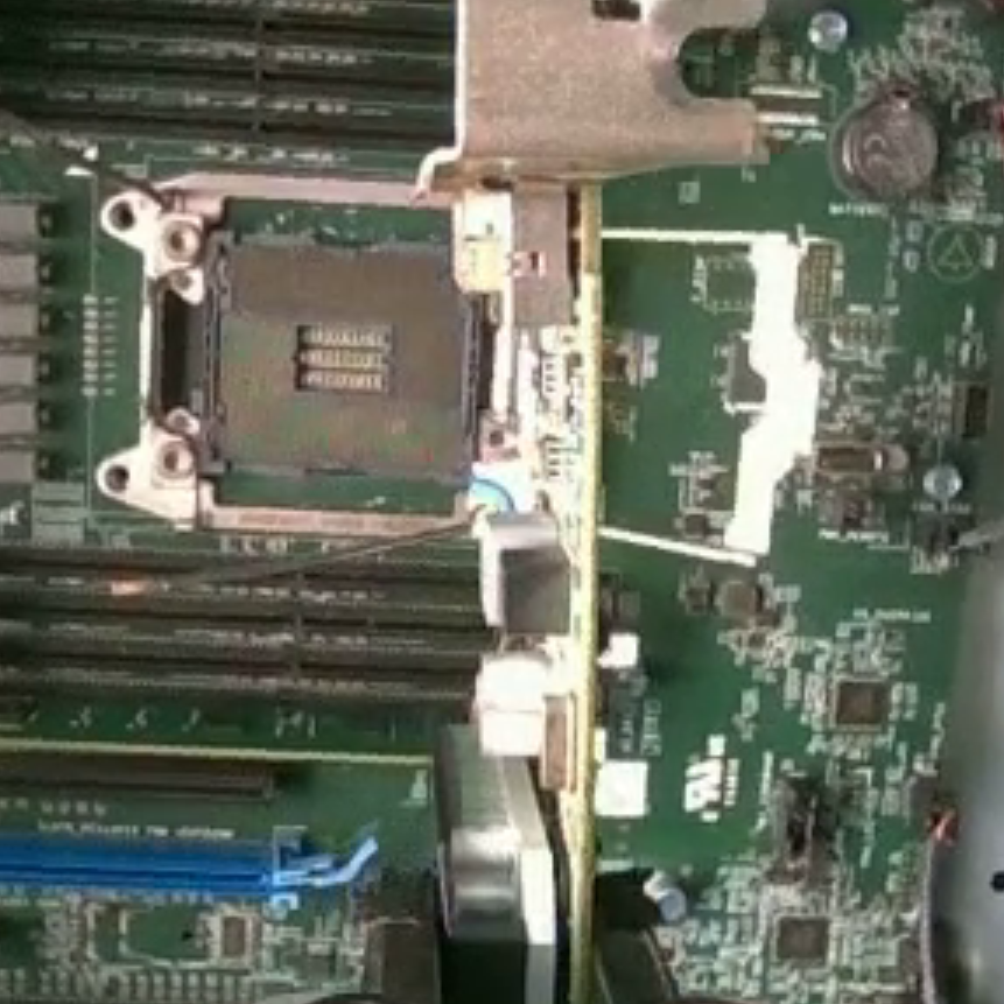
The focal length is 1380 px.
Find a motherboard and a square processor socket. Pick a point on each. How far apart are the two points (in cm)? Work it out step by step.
Motherboard: pixel (141, 498), depth ≈ 29.9 cm
Square processor socket: pixel (344, 348), depth ≈ 29.6 cm
Difference in the image plane ≈ 5.5 cm
Depth difference = 29.9 - 29.6 = 0.3 cm
Distance = √(difference in the image plane² + depth difference²) = √(5.5² + 0.3²) = 5.5 cm
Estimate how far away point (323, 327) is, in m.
0.29
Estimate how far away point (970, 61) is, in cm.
29.2
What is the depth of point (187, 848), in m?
0.31
